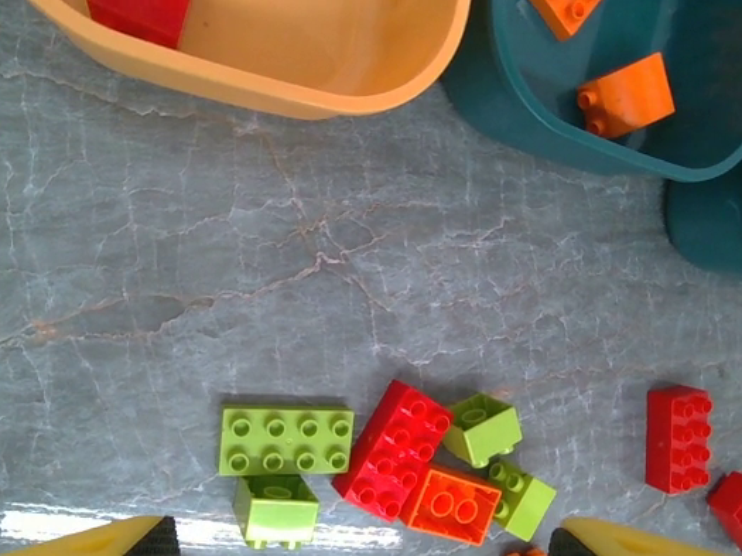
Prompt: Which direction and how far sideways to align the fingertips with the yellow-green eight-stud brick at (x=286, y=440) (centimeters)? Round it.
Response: In the left-right direction, the yellow-green eight-stud brick at (x=286, y=440) is displaced from the claw by 4 cm to the left.

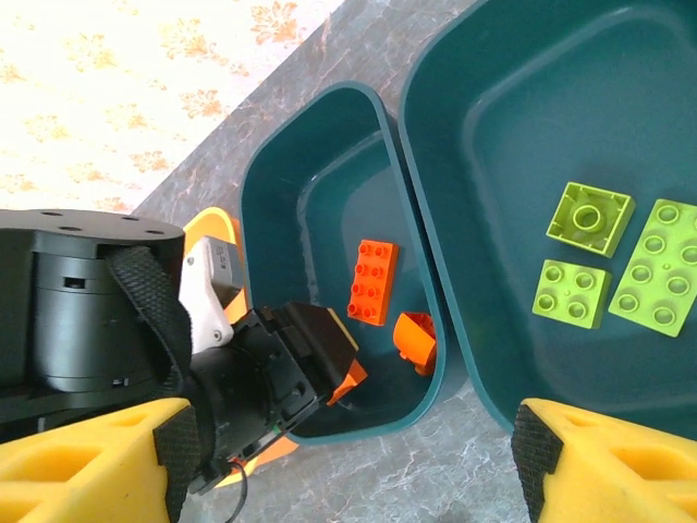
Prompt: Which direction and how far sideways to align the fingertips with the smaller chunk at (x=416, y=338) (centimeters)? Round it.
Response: In the left-right direction, the smaller chunk at (x=416, y=338) is displaced from the claw by 4 cm to the right.

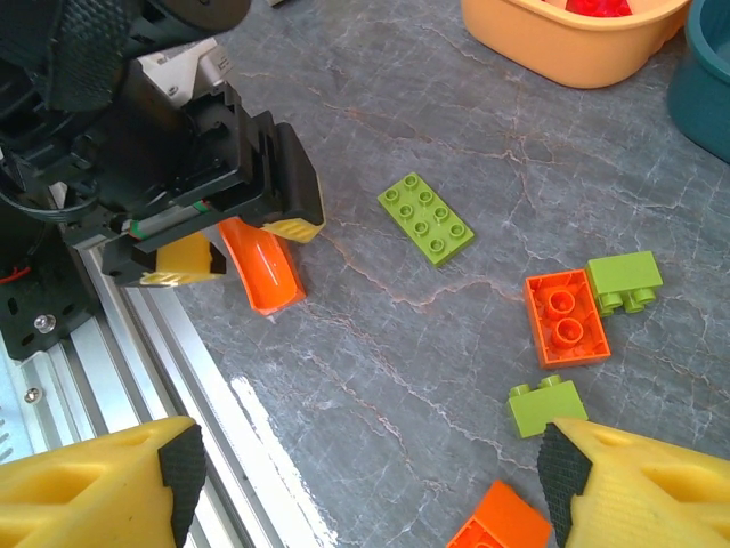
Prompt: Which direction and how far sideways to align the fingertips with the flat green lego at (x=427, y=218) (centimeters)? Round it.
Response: In the left-right direction, the flat green lego at (x=427, y=218) is displaced from the claw by 4 cm to the right.

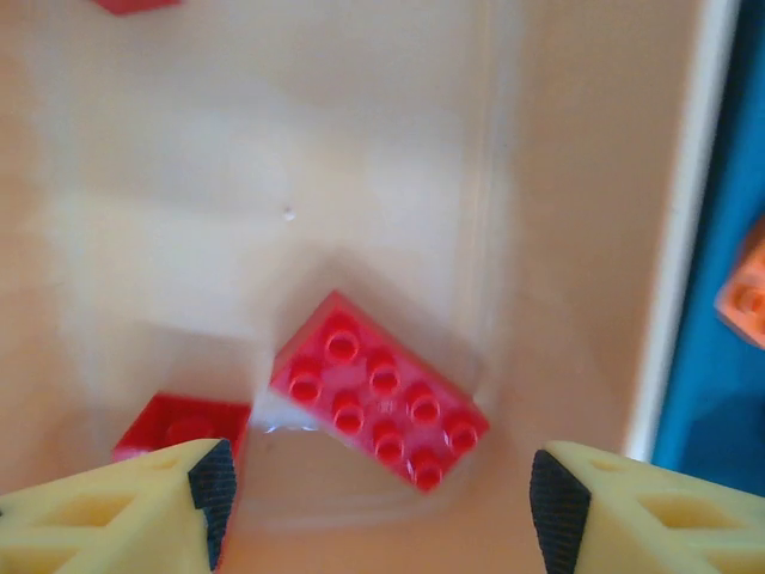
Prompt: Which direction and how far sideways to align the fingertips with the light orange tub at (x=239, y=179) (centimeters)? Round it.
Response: In the left-right direction, the light orange tub at (x=239, y=179) is displaced from the claw by 4 cm to the left.

